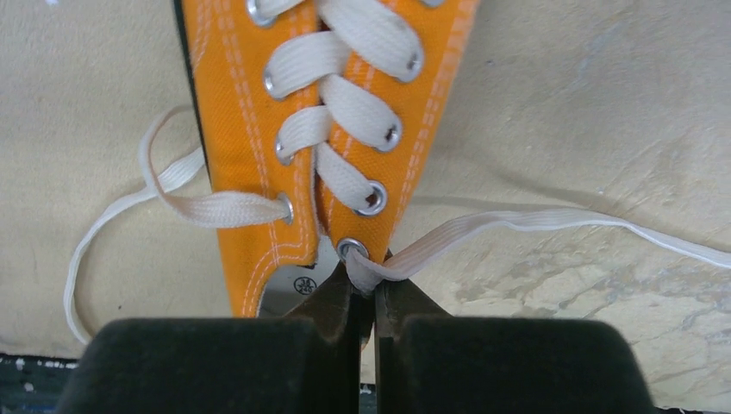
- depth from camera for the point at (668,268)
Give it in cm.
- Around 19.1 cm.
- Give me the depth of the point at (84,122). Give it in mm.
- Around 152 mm.
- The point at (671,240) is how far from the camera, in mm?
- Around 180 mm.
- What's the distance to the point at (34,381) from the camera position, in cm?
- Around 27.1 cm.
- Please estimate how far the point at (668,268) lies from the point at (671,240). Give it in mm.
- Around 21 mm.
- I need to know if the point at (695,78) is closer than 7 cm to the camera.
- No.
